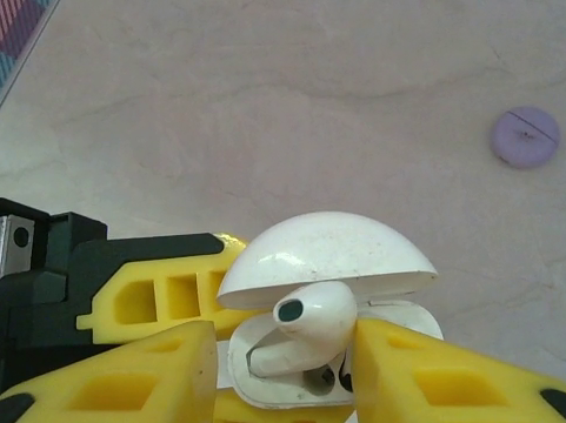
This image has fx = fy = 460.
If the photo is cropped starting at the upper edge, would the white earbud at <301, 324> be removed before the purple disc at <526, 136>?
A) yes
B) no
B

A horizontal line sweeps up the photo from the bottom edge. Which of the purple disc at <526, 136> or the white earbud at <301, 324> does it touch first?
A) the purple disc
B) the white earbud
B

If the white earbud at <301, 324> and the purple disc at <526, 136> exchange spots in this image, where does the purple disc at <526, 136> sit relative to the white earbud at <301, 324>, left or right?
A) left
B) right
A

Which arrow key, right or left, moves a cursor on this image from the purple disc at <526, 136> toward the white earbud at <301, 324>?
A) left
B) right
A

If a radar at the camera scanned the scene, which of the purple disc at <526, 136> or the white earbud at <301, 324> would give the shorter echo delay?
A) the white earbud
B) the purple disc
A

